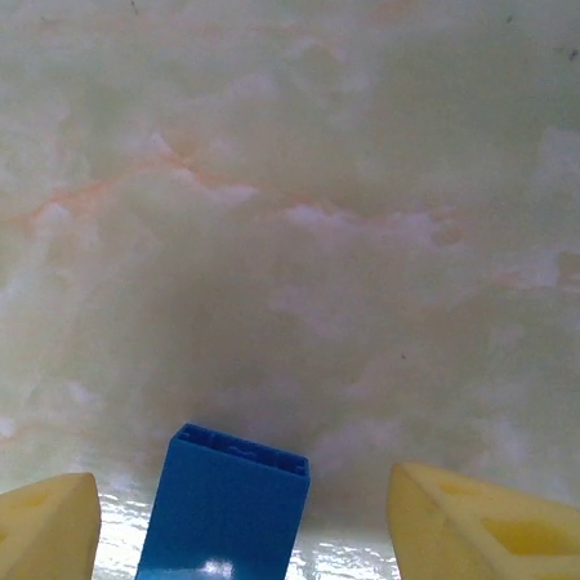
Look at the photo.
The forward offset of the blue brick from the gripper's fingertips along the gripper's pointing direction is 0.007 m.
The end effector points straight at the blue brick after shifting 0.004 m left and 0.020 m down.
